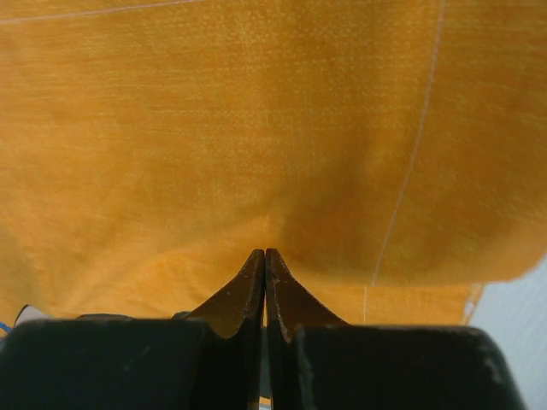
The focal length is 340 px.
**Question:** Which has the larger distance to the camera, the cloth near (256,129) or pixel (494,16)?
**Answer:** the cloth near (256,129)

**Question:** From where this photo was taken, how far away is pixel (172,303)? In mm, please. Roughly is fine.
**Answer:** 230 millimetres

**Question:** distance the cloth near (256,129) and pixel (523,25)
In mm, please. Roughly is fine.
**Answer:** 80 millimetres

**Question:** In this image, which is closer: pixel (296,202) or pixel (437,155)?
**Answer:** pixel (437,155)

